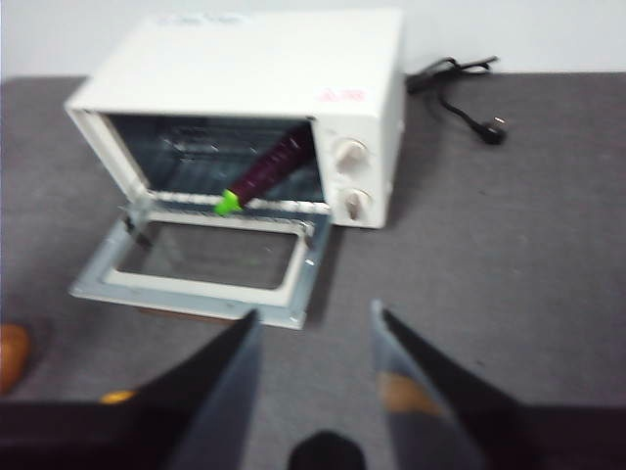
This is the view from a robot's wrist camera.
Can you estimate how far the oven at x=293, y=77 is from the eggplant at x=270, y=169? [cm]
11.0

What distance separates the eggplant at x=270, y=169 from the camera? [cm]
52.6

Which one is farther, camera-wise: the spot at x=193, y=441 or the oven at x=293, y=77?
oven at x=293, y=77

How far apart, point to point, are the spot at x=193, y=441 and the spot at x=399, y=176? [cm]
59.9

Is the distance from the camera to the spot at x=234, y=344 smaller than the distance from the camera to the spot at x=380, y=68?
yes

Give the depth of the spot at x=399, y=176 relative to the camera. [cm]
64.6

